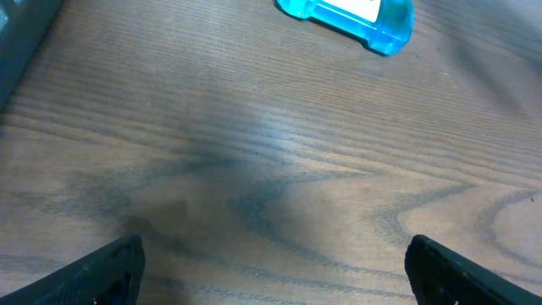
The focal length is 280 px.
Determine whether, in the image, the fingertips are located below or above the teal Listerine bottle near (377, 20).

below

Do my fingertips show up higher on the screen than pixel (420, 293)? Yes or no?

yes

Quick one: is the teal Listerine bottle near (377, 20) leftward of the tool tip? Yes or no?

no

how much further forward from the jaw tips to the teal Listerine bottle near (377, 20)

20.8 cm

